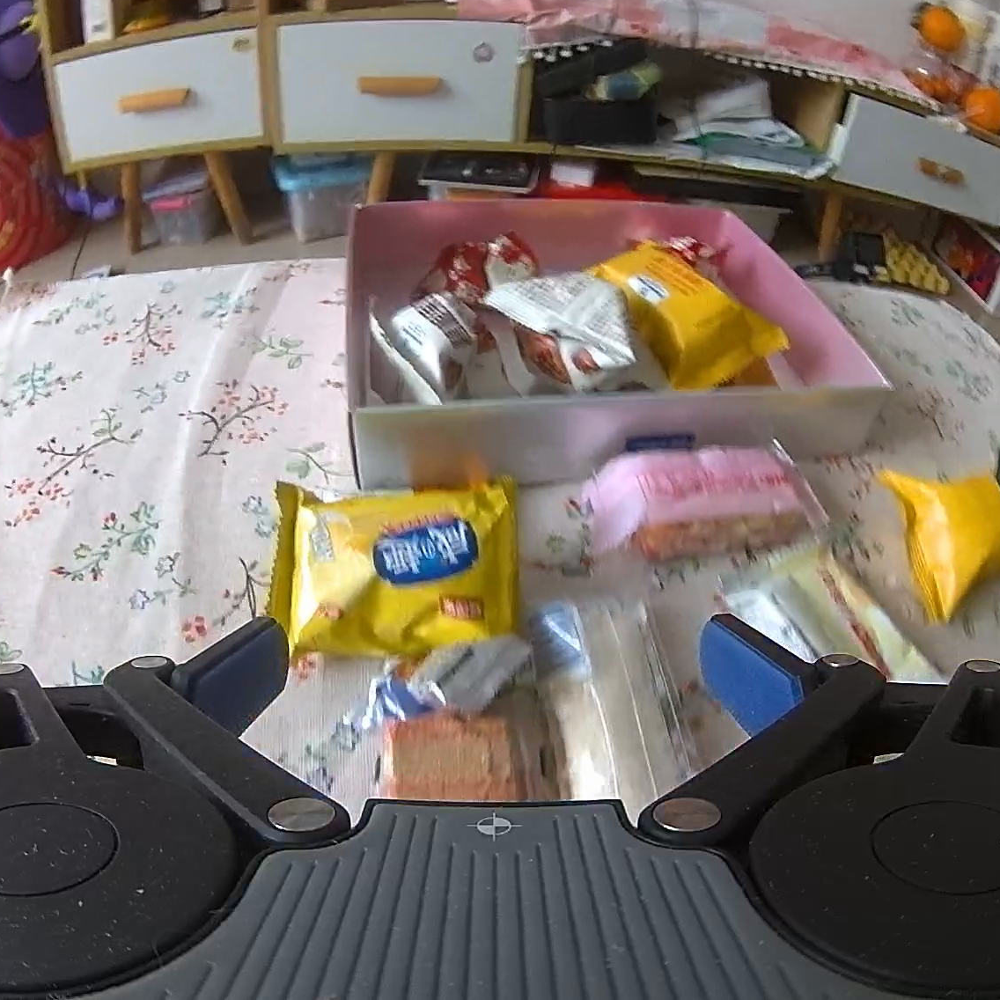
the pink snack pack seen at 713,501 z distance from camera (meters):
0.24
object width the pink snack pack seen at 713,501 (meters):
0.04
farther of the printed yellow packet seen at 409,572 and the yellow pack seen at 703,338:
yellow pack
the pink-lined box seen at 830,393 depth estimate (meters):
0.27
